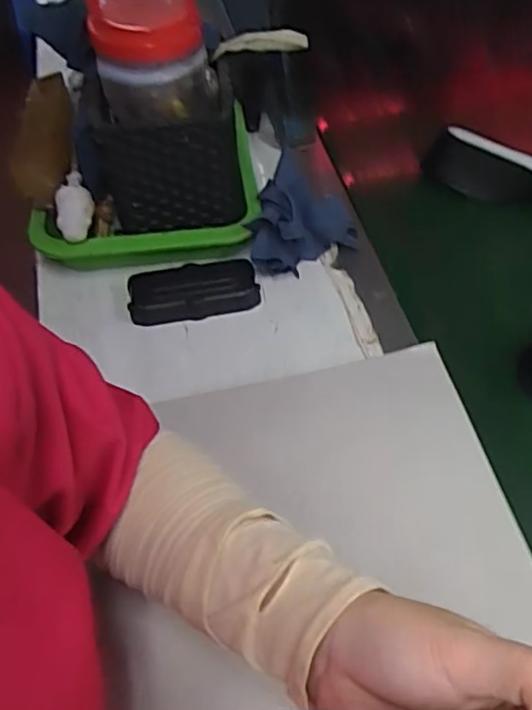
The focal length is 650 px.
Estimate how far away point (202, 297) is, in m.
0.559
